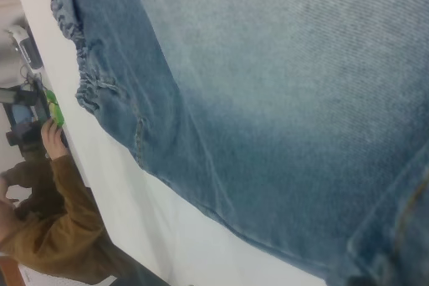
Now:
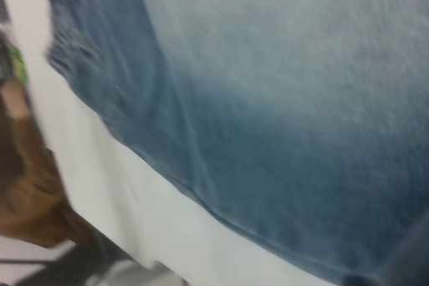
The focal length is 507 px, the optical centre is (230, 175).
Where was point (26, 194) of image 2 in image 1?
[67, 232]
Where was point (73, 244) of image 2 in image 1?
[114, 279]
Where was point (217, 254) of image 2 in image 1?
[246, 273]
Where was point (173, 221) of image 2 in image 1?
[203, 244]
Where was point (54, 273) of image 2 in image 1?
out of view
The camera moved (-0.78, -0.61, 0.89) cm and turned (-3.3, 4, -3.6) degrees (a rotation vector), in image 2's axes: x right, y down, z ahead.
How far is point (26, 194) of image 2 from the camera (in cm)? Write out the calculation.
Same point in image 1: (67, 232)
Lens distortion: small
Without the rotation = (67, 232) rotated by (3.3, -4, 3.6) degrees = (25, 192)
Shift in y = 192 − 194 = -2 px, too small to triangulate
Depth by eye ≈ 149.4 cm
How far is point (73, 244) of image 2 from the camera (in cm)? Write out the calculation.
Same point in image 1: (114, 279)
Lens distortion: small
Without the rotation = (114, 279) rotated by (3.3, -4, 3.6) degrees = (72, 242)
Shift in y = 242 − 244 = -2 px, too small to triangulate
Depth by eye ≈ 161.5 cm
